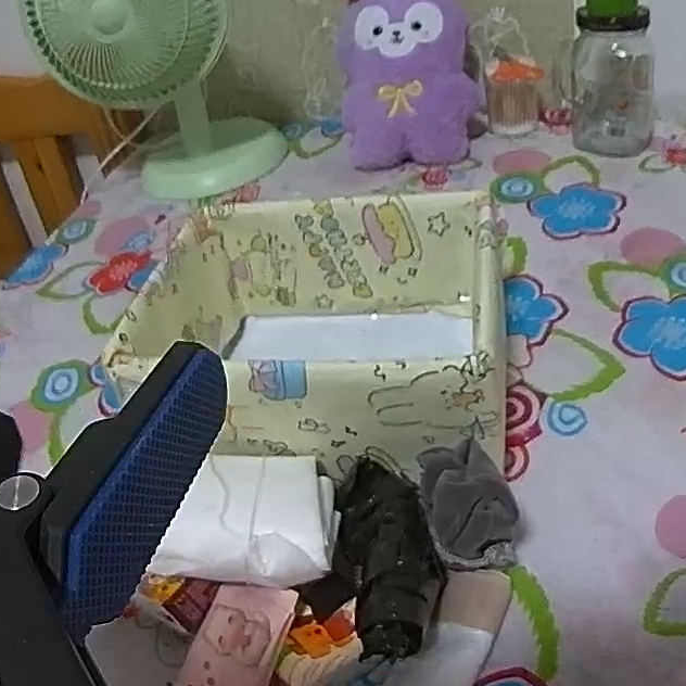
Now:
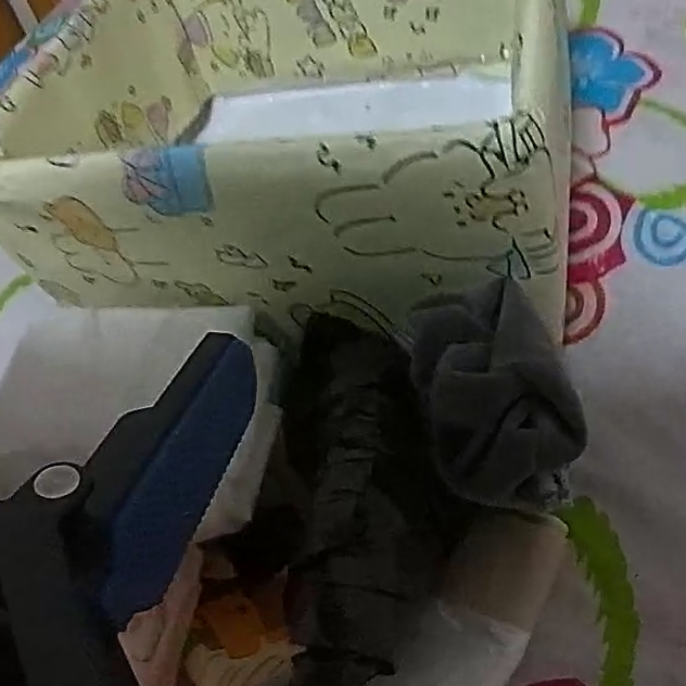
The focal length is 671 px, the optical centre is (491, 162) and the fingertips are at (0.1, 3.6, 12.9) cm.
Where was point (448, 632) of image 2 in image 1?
[444, 637]
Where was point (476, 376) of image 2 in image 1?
[459, 484]
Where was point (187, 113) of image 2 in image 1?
[231, 327]
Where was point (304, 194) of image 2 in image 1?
[362, 391]
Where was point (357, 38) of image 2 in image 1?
[359, 285]
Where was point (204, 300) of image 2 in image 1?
[281, 452]
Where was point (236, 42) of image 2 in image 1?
[270, 280]
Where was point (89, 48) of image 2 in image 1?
[176, 279]
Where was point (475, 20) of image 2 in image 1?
[441, 277]
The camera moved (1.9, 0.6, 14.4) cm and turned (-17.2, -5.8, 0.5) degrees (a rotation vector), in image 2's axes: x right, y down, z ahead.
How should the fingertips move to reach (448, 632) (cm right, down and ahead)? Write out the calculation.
Match in image 1: (444, 637)
Lens distortion: too large to triangulate
Depth by eye ≈ 13.7 cm
Right of the camera ≈ -1.1 cm
Down from the camera ≈ 11.7 cm
Offset = (right, down, depth) − fingertips = (-1.1, 11.7, 13.7) − (0.1, 3.6, 12.9) = (-1.2, 8.1, 0.8) cm
Is that point where the fingertips would close? no
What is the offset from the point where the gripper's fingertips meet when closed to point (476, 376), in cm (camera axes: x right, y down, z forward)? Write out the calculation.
Match in image 1: (459, 484)
Lens distortion: too large to triangulate
Depth by eye ≈ 14.2 cm
Right of the camera ≈ -0.3 cm
Down from the camera ≈ 4.7 cm
Offset = (right, down, depth) − fingertips = (-0.3, 4.7, 14.2) − (0.1, 3.6, 12.9) = (-0.4, 1.1, 1.3) cm
Is that point where the fingertips would close? maybe
